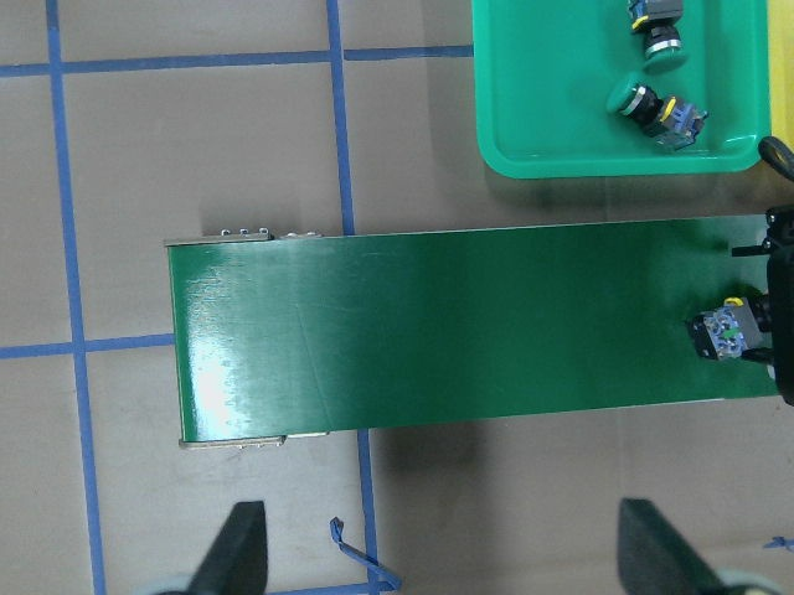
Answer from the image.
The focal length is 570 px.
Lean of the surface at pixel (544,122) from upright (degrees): 89°
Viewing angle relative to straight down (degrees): 4°
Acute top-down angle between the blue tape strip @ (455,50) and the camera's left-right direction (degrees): 4°
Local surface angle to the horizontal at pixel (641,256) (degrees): 1°
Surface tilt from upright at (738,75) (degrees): 21°
